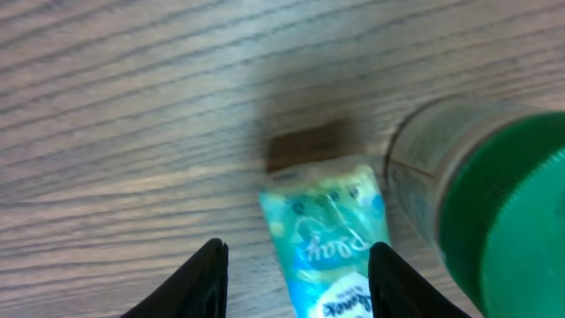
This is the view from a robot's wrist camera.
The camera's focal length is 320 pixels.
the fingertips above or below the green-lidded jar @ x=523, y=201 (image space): below
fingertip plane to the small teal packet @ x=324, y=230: 0.7 inches
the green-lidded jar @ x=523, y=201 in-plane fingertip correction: 2.0 inches right, 1.1 inches up
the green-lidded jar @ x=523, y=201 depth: 2.9 inches
